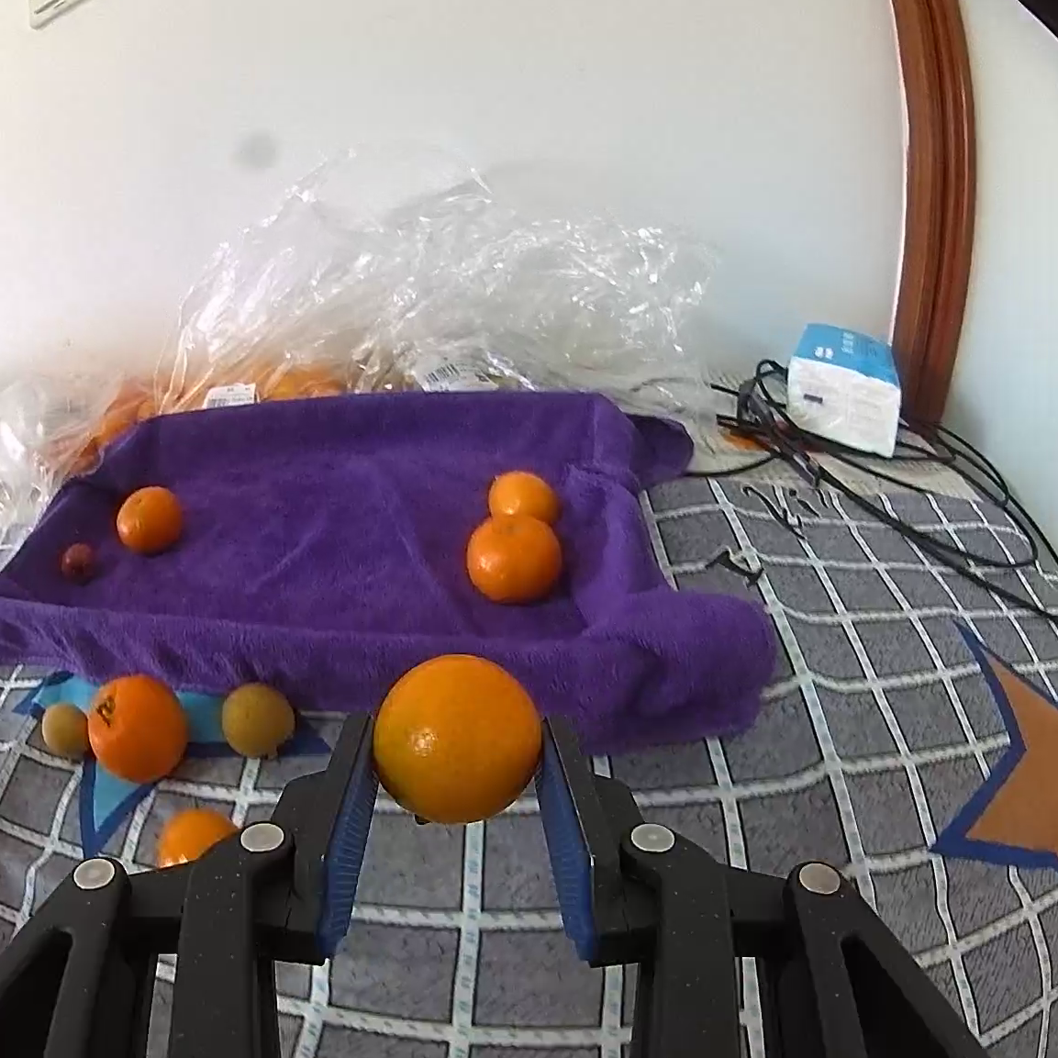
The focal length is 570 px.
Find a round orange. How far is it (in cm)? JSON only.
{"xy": [458, 739], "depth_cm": 9.7}
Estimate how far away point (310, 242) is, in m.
0.365
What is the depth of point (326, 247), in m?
0.375
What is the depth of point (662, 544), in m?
0.264
